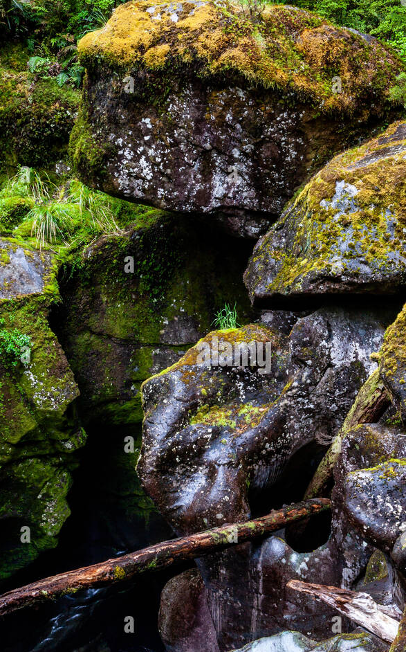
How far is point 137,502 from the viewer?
10.3 m

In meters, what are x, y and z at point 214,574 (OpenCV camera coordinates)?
(0.13, 2.91, 6.60)

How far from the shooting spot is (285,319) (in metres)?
7.26

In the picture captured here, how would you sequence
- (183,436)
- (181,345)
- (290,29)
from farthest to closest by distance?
(181,345), (290,29), (183,436)

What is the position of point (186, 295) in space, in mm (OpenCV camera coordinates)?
(-257, -474, 9459)

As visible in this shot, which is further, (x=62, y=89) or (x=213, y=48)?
(x=62, y=89)

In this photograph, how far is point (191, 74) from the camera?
751cm

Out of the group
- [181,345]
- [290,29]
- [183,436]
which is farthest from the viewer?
[181,345]

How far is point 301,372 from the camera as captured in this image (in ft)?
21.6

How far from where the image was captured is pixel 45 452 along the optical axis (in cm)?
839

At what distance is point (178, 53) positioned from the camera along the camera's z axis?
24.7 ft

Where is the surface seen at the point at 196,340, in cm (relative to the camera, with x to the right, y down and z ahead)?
(-9, 24, 944)

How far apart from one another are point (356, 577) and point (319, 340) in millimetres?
2574

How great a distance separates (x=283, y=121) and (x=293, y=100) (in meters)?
0.26

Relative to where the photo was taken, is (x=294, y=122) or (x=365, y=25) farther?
(x=365, y=25)

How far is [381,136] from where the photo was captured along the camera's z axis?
755 centimetres

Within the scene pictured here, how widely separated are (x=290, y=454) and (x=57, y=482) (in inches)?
147

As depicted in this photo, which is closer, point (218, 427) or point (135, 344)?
point (218, 427)

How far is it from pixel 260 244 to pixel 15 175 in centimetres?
534

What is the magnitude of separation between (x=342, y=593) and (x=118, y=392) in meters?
5.82

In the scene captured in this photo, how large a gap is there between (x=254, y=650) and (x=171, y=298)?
18.9 feet

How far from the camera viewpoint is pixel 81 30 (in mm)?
11813

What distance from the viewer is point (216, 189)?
7.72 meters
